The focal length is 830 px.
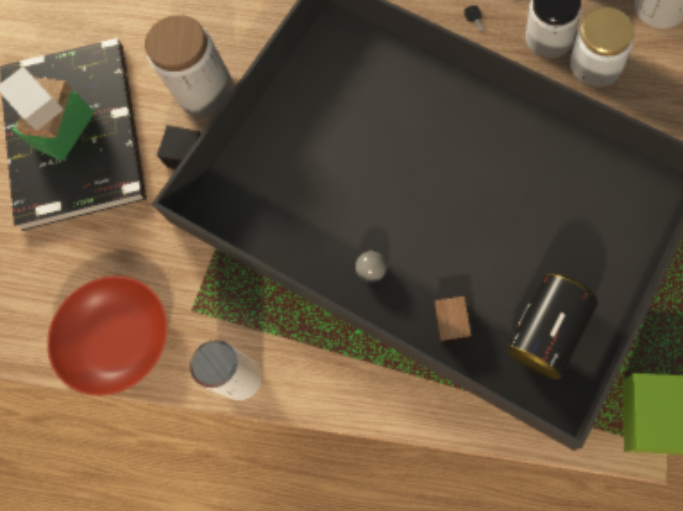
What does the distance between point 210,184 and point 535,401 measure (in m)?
0.517

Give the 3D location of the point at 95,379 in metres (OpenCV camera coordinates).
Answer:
(-0.301, 0.152, 1.093)

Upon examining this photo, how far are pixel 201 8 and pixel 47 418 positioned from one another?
1.024 metres

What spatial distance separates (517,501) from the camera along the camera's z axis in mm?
1690

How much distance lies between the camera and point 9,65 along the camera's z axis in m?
1.225

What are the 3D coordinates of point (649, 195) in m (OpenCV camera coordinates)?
(0.412, -0.079, 1.069)

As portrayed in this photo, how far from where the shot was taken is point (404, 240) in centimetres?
109.7

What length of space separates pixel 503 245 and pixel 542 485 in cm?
80.2

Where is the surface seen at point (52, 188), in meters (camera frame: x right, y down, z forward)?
(-0.383, -0.092, 1.163)

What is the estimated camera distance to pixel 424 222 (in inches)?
43.31

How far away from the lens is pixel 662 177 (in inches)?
42.27

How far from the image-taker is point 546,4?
1059mm

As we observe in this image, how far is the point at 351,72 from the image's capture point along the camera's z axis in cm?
117.5

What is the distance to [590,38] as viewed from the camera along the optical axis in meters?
1.040

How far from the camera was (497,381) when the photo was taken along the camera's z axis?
3.387 feet
